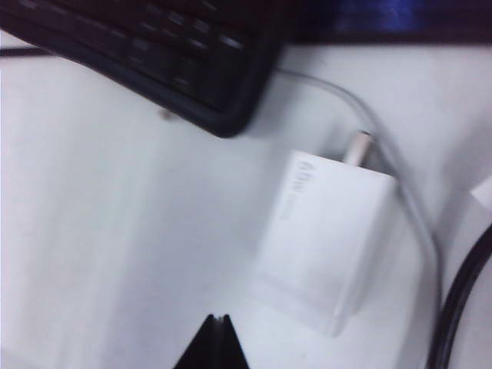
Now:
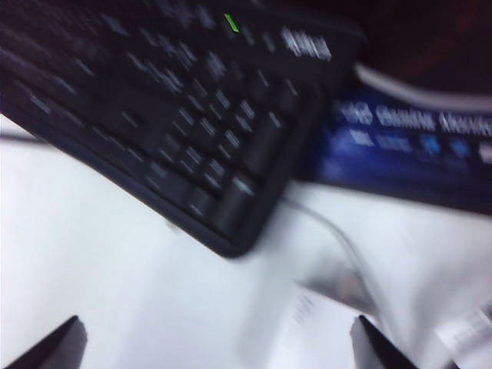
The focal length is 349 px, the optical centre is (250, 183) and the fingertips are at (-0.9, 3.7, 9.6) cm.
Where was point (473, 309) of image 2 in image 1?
out of view
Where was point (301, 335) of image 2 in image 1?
[301, 205]
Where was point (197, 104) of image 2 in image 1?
out of view
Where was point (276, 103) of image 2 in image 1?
out of view
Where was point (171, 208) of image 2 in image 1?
[158, 87]
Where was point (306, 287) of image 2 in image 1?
[305, 151]
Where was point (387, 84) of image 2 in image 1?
out of view
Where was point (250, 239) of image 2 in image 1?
[244, 109]
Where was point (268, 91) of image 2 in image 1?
out of view
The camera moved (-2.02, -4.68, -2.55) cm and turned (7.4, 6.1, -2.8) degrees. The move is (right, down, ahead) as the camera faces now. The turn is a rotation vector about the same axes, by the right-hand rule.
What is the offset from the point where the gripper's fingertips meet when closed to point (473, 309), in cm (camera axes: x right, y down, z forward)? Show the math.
Match in image 1: out of view, so can't triangulate
Depth by eye ≈ 17.4 cm
Right of the camera = (x - centre x) * depth / focal length = (473 - 250) * 17.4 / 349 = 11.1 cm
Down from the camera = (y - centre y) * depth / focal length = (309 - 183) * 17.4 / 349 = 6.3 cm
Offset = (right, down, depth) - fingertips = (11.1, 6.3, 17.4) - (-0.9, 3.7, 9.6) = (12.0, 2.6, 7.8) cm
If I closed now, would that point be between the fingertips? no
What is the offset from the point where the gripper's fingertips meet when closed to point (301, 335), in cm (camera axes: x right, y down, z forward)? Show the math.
Match in image 1: (301, 205)
Lens distortion: small
Corrected for the turn = (301, 205) rotated by (-7.4, -6.1, 2.8) degrees = (262, 252)
Disparity in y = 252 - 335 = -83 px
Pixels from centre = 252 - 183 = 69 px
Depth = (focal length * move down - pixels from centre * move ahead) / disparity = (349 * (-4.68) - 69 * (-2.55)) / (-83) = (-1633.32 - (-175.95)) / (-83) = -1457.37 / (-83) = 17.6 cm
Right of the camera = (x - centre x) * depth / focal length = (301 - 250) * 17.6 / 349 = 2.6 cm
Down from the camera = (y - centre y) * depth / focal length = (335 - 183) * 17.6 / 349 = 7.7 cm
Offset = (right, down, depth) - fingertips = (2.6, 7.7, 17.6) - (-0.9, 3.7, 9.6) = (3.5, 4.0, 8.0) cm
If I closed now, would that point be between the fingertips? no
